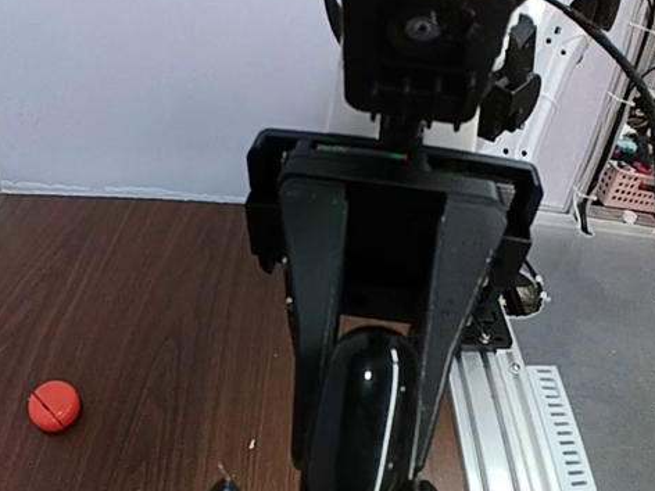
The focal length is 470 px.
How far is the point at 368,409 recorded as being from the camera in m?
0.089

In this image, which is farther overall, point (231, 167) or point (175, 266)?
point (231, 167)

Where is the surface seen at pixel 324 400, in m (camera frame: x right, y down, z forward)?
(-0.001, 0.033, 0.095)

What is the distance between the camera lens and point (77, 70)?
58.4cm

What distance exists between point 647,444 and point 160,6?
0.775m

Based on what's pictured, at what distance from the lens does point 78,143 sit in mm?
654

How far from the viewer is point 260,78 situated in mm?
601

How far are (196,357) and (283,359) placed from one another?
3.38 inches

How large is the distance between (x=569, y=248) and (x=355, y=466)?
655 mm

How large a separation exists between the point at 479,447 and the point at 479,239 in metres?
0.326

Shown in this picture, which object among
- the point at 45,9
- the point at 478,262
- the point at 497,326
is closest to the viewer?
the point at 478,262

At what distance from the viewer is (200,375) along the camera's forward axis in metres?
0.419

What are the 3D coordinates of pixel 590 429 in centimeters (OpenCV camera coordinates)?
(26.4, 18.1, 39.2)

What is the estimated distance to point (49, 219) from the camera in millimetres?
589

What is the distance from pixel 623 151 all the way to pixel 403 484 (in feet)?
3.223

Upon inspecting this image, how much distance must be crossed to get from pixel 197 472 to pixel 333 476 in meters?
0.311

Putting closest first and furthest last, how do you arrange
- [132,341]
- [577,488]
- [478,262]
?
[478,262] → [577,488] → [132,341]

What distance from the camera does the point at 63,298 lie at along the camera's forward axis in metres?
0.474

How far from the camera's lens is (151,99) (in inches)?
24.28

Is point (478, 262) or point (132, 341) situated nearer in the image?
point (478, 262)

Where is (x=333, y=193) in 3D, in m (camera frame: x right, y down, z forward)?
(0.002, -0.015, 0.134)

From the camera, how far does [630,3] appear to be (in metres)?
0.498
